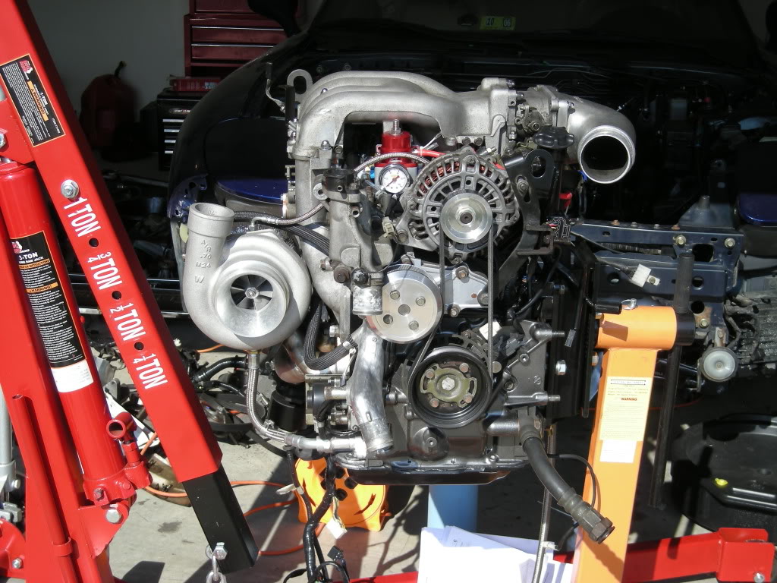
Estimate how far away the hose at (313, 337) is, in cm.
201.0
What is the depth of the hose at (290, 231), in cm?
203.0
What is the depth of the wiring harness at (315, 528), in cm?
207.0
